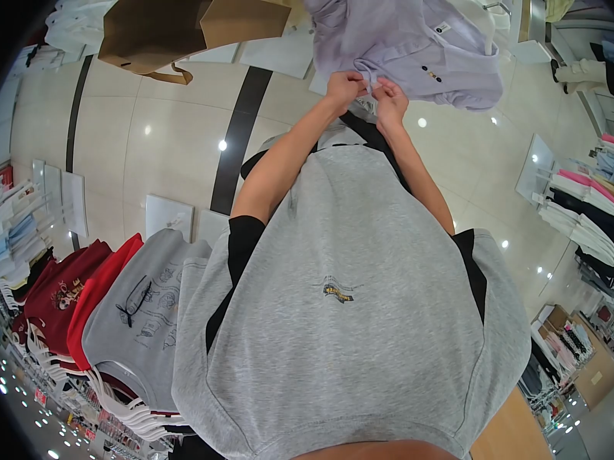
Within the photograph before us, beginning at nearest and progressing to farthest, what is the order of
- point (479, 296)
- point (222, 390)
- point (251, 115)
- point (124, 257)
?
point (222, 390)
point (479, 296)
point (124, 257)
point (251, 115)

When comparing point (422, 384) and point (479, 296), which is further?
point (479, 296)

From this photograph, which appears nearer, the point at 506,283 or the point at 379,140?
the point at 506,283

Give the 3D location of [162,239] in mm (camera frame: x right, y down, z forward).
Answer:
(-572, 32, 802)

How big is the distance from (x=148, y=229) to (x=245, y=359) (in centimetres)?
170.3

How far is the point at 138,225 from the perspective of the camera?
1543 millimetres

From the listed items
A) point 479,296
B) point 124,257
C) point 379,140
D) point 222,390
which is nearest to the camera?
point 222,390

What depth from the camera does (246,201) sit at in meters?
0.35

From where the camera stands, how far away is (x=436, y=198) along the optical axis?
15.77 inches

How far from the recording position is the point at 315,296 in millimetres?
209

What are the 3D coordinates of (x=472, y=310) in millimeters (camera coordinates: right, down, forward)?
(163, 80, 181)

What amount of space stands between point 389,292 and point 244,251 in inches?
6.96

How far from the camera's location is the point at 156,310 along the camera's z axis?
564 mm

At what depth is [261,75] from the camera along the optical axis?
1.12m

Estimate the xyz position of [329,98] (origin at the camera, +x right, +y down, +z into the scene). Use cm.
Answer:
(3.6, -24.6, 38.8)

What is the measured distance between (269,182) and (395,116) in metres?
0.28

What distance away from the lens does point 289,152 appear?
37.5 cm

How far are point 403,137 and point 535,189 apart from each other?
204.0cm

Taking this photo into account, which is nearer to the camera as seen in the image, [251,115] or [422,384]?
[422,384]

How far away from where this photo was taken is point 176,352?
0.640ft

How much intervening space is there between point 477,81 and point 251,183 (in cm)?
45.4

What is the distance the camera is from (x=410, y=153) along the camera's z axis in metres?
0.41

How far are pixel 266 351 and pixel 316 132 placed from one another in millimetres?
354
